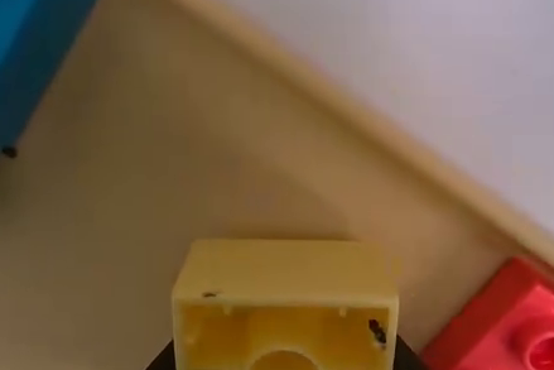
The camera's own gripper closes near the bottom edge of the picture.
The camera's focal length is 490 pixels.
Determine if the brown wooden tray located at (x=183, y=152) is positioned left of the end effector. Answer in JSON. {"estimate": true}
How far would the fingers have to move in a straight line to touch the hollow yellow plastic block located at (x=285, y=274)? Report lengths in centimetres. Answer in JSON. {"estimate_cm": 2.5}
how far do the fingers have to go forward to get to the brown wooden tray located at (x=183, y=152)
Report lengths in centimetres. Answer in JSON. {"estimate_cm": 1.2}
